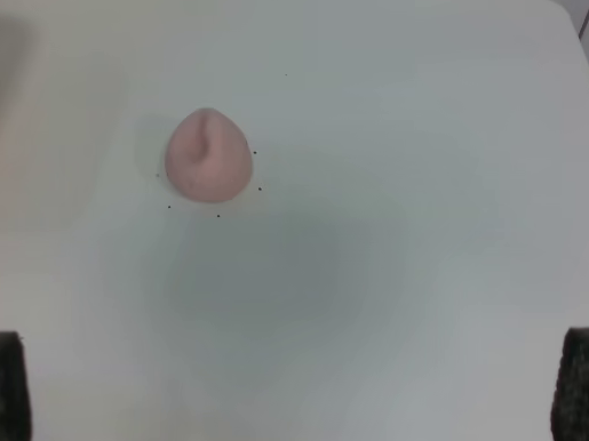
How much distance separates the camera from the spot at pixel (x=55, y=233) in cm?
46.9 cm.
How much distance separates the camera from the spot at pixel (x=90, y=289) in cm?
44.2 cm.
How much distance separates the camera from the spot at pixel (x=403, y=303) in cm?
44.8 cm.
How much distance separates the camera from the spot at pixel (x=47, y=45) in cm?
59.8 cm.
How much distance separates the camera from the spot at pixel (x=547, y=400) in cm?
41.1 cm.
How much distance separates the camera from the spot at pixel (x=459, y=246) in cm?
47.9 cm.
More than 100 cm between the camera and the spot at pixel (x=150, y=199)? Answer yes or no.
No.
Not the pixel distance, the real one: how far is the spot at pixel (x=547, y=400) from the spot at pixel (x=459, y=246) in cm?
11.4 cm.
